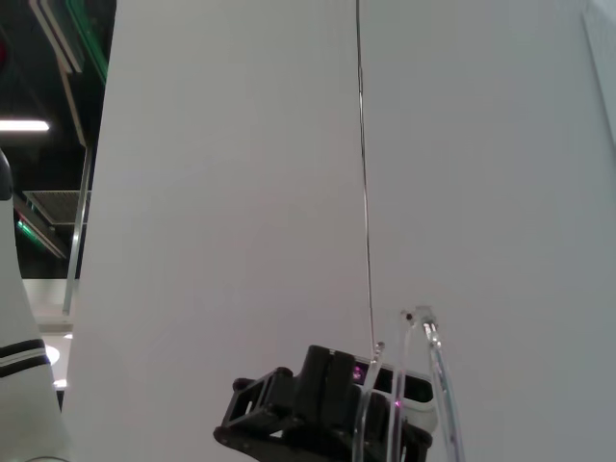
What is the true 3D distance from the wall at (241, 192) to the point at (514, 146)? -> 0.396 m
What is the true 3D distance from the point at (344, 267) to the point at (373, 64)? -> 0.309 m
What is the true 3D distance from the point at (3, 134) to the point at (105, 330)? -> 3.863 m
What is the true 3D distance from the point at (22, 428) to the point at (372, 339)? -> 0.455 m
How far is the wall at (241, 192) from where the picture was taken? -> 0.828 m
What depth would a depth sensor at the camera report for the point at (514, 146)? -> 0.840 m
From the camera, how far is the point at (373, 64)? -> 0.870 m
